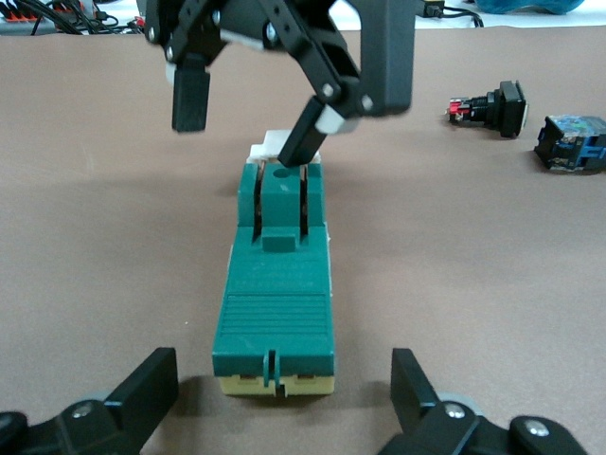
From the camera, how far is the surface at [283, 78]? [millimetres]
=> 443 mm
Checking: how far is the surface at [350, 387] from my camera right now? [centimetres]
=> 14.9 cm
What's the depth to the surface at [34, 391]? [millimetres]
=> 147 mm
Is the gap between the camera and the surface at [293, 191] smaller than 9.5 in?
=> yes
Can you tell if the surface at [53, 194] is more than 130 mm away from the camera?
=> yes
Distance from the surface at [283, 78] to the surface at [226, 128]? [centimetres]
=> 14.8 cm
